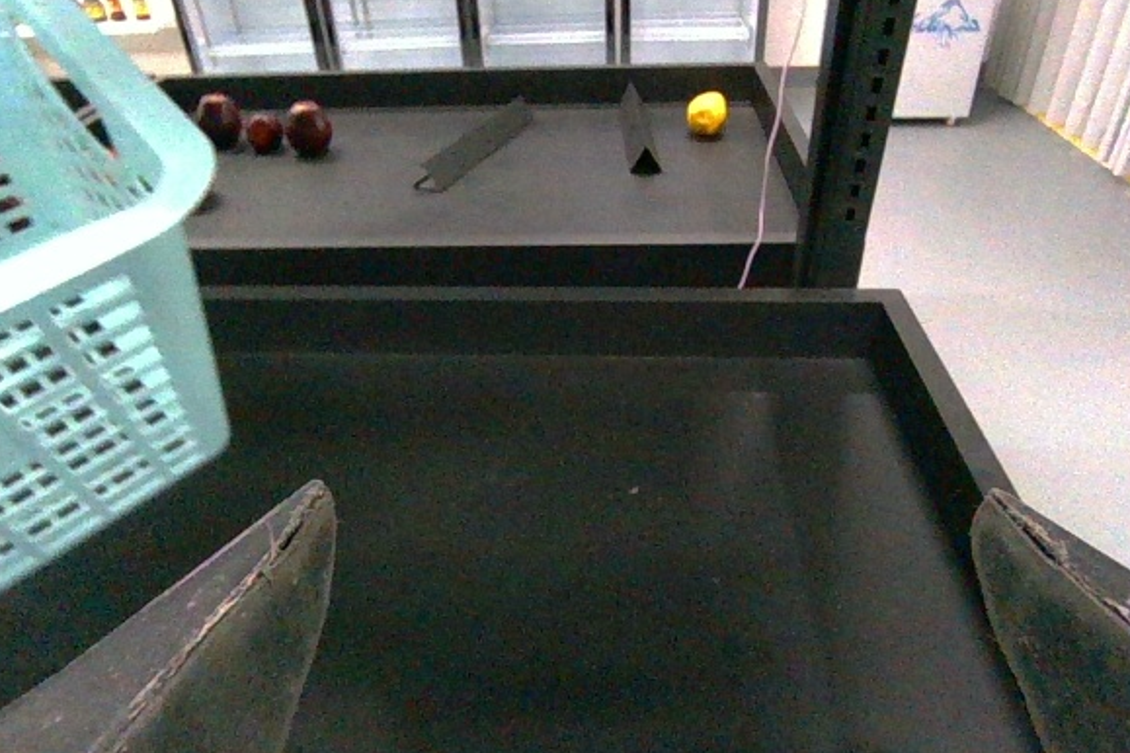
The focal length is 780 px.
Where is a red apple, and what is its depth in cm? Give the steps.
Pixel: (309, 131)
Edges: (295, 103), (321, 155)
Size in the image = sqrt((321 - 295)^2 + (155 - 103)^2) = 58 px
Physical size: about 9.3 cm
Distance = focal length * physical size / size in the image = 780 * 9.3 / 58 = 125.1 cm
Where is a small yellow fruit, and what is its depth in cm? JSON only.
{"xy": [709, 108], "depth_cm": 132.8}
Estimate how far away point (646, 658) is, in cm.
52.4
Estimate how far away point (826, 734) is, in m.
0.475
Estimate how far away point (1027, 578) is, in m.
0.087
